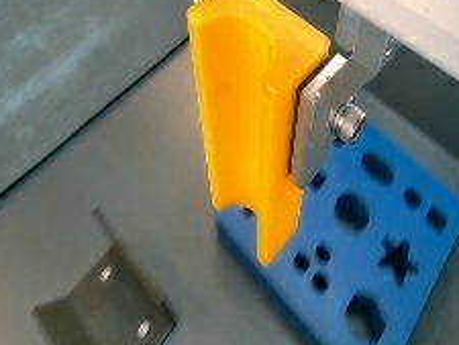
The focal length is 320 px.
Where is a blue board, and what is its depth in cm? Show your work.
Position in the image: (376, 231)
Edge pixels: (288, 316), (443, 184)
Apparent span = sqrt((443 - 288)^2 + (316 - 184)^2) = 204 px
Actual span: about 24.1 cm
Distance = focal length * actual span / apparent span = 320 * 24.1 / 204 = 37.8 cm
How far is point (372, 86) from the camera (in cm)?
53.5
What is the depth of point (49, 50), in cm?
47.6
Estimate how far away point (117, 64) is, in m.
0.526
